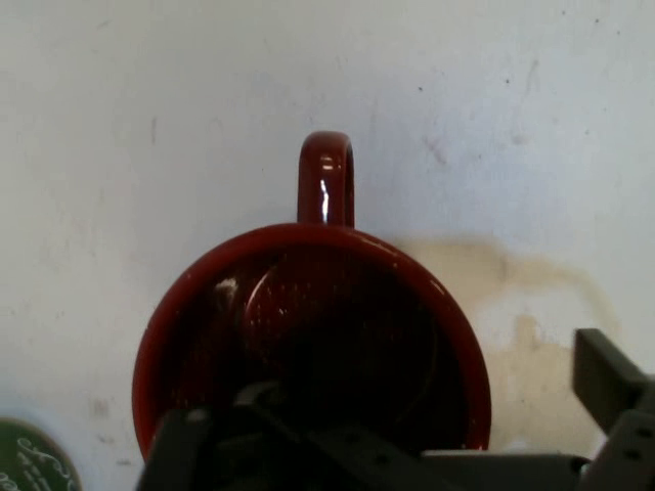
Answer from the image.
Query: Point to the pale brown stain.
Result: (512, 281)
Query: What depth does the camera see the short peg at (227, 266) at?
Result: Short peg not found.
